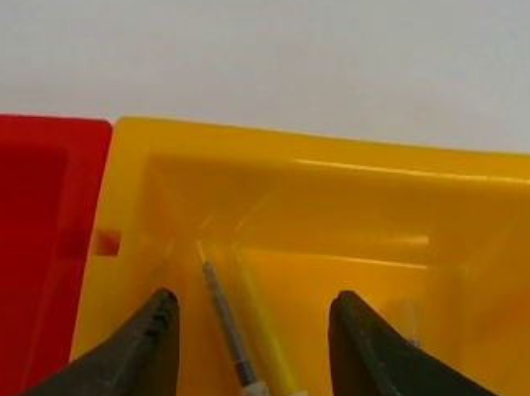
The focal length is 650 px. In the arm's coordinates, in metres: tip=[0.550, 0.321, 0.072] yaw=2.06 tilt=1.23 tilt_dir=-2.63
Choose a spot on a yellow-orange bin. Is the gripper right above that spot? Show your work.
Yellow-orange bin: pixel (469, 242)
Where the gripper would land: (267, 356)
Offset right in the image ≈ 0.063 m
Offset up in the image ≈ 0.029 m
Image right, in the arm's axes = (cos(yaw), sin(yaw)) = (cos(2.06), sin(2.06)) = (-0.470, 0.883)
Image up, in the arm's axes = (-sin(yaw), cos(yaw)) = (-0.883, -0.470)
Move = offset right × image right + offset up × image up = 0.063 × (-0.470, 0.883) + 0.029 × (-0.883, -0.470) = (-0.055, 0.042) m
Goal = tip + move = (0.550, 0.321) + (-0.055, 0.042) = (0.495, 0.363) m
Length of the move = √((-0.055)² + 0.042²) = 0.069 m
Lined up (within 0.02 m)? 0.069 ≥ 0.02, so no
